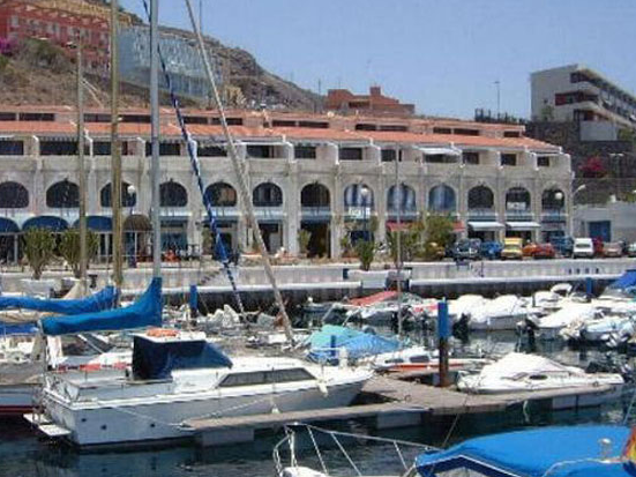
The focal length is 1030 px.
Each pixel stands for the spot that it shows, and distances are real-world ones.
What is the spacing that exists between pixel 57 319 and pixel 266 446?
6.78 meters

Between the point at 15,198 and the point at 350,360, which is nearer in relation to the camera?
the point at 350,360

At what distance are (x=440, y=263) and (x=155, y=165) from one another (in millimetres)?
39388

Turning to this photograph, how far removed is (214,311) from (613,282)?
89.3 ft

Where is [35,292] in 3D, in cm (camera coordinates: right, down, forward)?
(-1558, 298, 5622)

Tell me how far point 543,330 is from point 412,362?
17.5 m

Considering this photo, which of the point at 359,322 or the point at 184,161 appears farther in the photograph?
the point at 184,161

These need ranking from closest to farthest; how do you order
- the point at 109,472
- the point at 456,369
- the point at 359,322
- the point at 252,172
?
the point at 109,472 → the point at 456,369 → the point at 359,322 → the point at 252,172

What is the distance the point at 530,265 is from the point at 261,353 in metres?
43.9

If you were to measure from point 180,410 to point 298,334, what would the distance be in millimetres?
13402

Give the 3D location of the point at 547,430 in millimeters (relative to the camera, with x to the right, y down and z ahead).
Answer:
(3121, 2610, 14229)

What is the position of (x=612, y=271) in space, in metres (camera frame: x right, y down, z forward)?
(20.09, 2.31, 72.03)

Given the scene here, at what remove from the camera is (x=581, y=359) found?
43677 mm

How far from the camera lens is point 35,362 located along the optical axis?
30.1 metres

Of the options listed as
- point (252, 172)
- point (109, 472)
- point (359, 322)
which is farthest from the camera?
point (252, 172)

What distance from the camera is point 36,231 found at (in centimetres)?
6163

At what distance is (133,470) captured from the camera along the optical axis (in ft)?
77.7

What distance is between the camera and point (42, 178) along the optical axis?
74.3m

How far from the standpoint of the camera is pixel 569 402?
30.6 m

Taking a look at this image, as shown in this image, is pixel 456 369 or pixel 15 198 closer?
pixel 456 369

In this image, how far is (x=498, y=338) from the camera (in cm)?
5132

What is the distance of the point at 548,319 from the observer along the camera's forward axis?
5155cm

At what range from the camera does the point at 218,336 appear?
113ft
